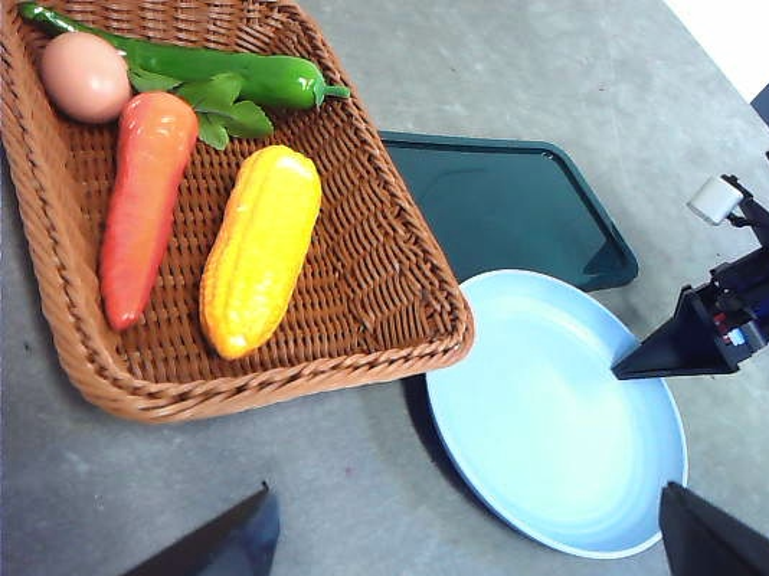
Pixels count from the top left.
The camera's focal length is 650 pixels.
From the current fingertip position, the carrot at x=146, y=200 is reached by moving 16.2 centimetres to the left, 2.5 centimetres up and 22.4 centimetres forward.
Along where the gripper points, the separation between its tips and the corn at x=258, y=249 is 21.7 centimetres.
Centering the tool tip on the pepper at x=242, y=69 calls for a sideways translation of 14.0 centimetres to the left.
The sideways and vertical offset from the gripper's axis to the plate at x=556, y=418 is 5.6 centimetres to the right and 12.9 centimetres down.
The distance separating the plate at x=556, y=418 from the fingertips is 32.4 centimetres.
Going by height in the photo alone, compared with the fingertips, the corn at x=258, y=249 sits higher.
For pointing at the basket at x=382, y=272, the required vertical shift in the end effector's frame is down.
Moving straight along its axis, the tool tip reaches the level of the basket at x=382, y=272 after 27.5 centimetres.
